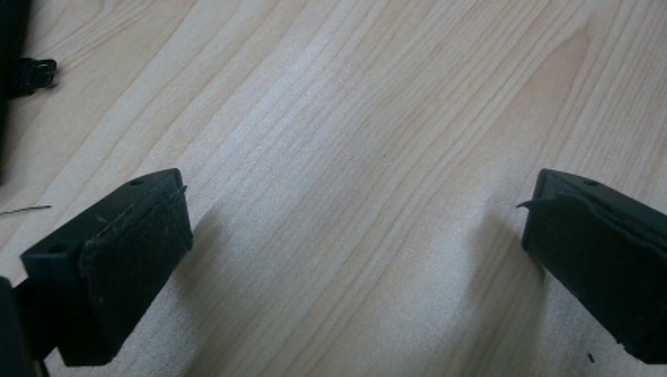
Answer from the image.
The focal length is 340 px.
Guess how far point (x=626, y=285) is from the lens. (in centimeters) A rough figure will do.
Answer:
6
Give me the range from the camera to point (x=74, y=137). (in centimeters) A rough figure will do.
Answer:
11
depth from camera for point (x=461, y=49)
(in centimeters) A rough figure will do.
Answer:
12
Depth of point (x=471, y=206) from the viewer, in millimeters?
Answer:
100
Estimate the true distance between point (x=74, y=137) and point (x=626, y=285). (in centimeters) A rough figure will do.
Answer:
15
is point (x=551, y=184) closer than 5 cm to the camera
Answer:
no
